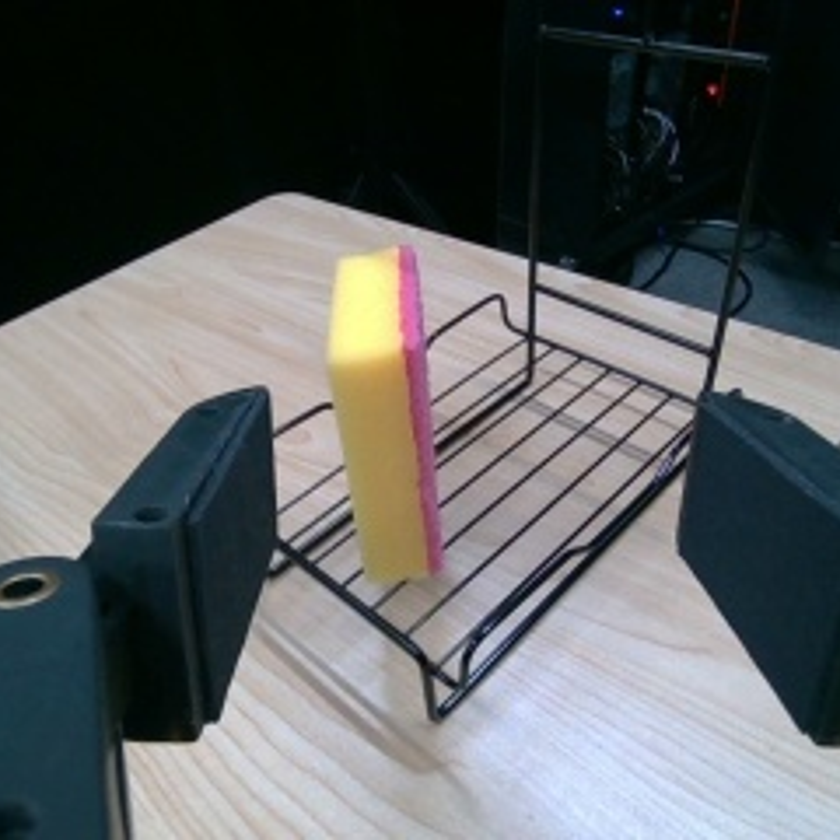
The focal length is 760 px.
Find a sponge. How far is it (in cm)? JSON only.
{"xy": [376, 334], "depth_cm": 23.3}
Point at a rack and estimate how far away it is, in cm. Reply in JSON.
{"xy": [561, 428], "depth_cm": 41.4}
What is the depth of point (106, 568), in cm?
7.0
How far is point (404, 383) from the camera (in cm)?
23.4
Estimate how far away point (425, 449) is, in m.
0.254
